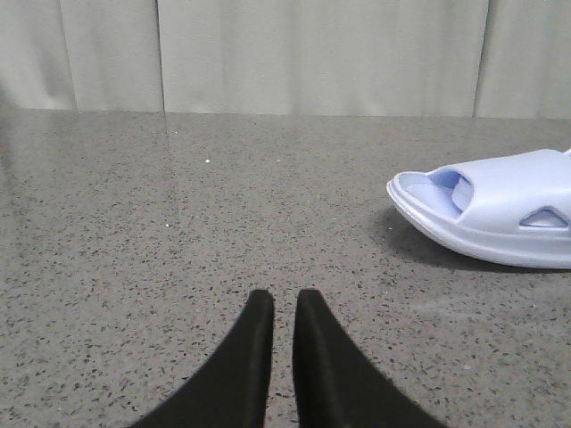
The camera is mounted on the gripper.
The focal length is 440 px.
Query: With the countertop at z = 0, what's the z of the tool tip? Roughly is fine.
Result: 3 in
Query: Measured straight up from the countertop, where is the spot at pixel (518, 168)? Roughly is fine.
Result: 2 in
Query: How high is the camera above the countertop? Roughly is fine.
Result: 6 in
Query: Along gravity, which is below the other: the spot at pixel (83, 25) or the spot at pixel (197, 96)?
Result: the spot at pixel (197, 96)
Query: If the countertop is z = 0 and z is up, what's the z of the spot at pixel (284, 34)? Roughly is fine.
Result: 4 in
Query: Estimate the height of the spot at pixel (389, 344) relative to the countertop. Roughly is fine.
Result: 0 in
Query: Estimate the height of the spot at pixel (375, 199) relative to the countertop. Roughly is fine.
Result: 0 in
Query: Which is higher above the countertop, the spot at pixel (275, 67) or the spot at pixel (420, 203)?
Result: the spot at pixel (275, 67)
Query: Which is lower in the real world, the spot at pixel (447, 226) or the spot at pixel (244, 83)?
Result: the spot at pixel (447, 226)
